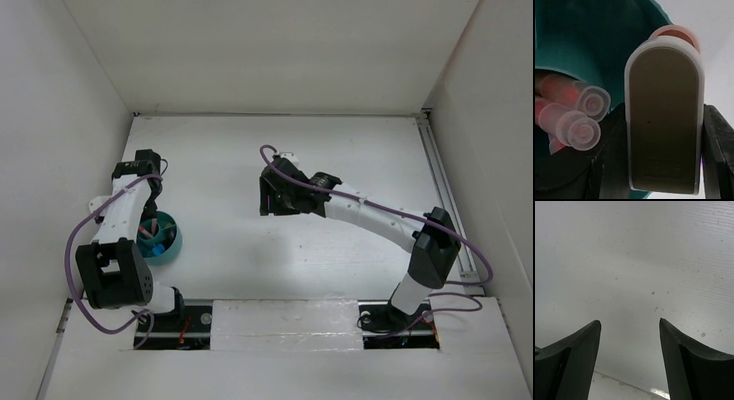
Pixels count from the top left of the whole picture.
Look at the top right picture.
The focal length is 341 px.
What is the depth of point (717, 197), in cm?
7.9
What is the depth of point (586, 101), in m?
0.128
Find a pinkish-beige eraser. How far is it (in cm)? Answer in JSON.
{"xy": [664, 117], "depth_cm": 11.8}
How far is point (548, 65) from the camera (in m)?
0.142
